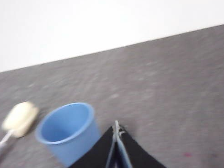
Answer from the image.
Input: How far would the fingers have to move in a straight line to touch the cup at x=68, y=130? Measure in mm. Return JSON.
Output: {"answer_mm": 221}
